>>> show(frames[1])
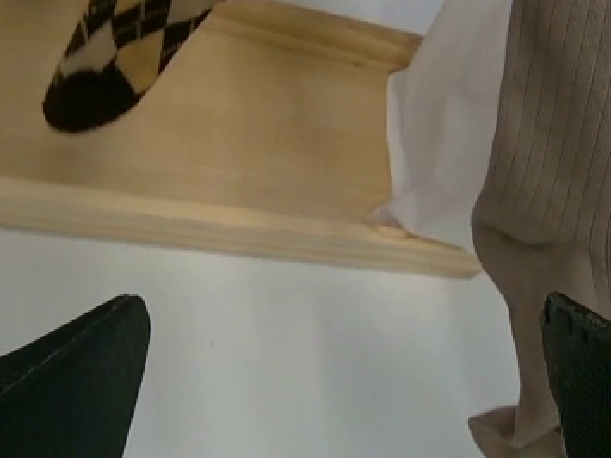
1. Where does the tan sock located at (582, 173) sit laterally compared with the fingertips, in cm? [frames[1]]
right 9.3
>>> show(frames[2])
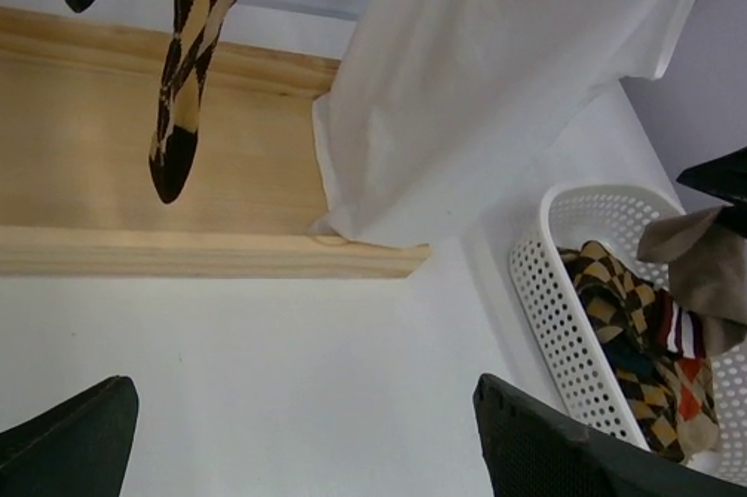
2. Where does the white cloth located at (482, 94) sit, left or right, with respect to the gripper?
right
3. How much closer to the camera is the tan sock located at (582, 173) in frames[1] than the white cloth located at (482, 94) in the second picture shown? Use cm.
16.5
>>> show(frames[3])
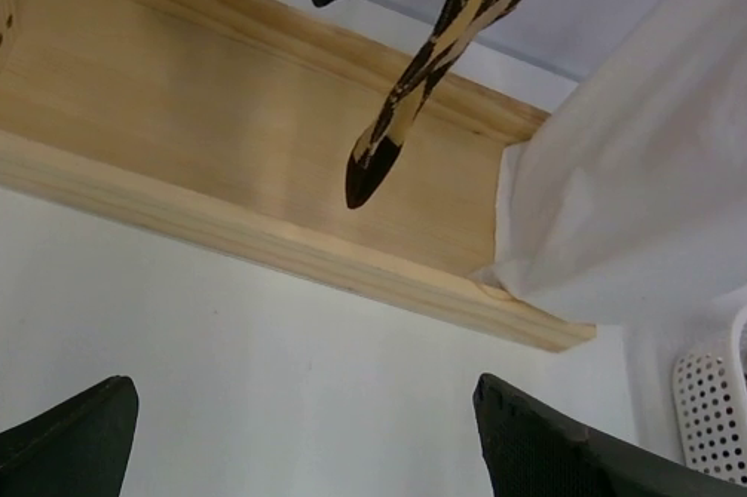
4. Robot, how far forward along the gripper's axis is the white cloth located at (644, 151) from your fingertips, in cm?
30.5
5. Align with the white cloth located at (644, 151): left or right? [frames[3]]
right
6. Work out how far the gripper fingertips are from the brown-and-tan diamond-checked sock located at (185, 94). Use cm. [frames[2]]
23.1
